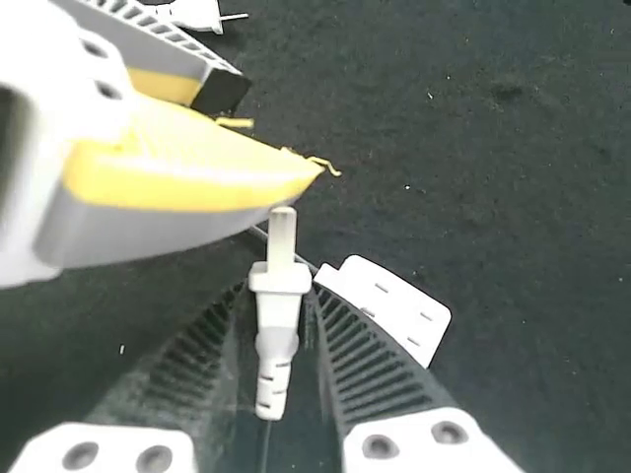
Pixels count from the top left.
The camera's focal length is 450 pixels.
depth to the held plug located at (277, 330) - 11.7 cm.
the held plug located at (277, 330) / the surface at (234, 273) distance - 7.9 cm.
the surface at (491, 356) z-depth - 20.2 cm.
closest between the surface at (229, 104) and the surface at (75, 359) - The surface at (229, 104).
